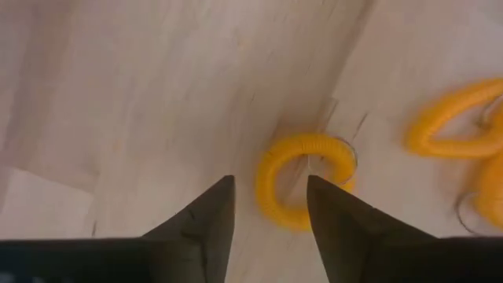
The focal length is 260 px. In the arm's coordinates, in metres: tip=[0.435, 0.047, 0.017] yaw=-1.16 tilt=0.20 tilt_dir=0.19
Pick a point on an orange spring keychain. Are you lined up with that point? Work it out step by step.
Orange spring keychain: pixel (481, 148)
Where the gripper would land: (268, 175)
Error right in the image ≈ 0.108 m
Error up in the image ≈ 0.014 m
Image right, in the arm's axes = (cos(yaw), sin(yaw)) = (cos(-1.16), sin(-1.16)) = (0.399, -0.917)
Image up, in the arm's axes = (-sin(yaw), cos(yaw)) = (0.917, 0.399)
Move = error right × image right + error up × image up = 0.108 × (0.399, -0.917) + 0.014 × (0.917, 0.399) = (0.056, -0.093) m
Goal = tip + move = (0.435, 0.047) + (0.056, -0.093) = (0.491, -0.046) m
Length of the move = √(0.056² + (-0.093)²) = 0.109 m
Lined up (within 0.02 m)? 0.109 ≥ 0.02, so no
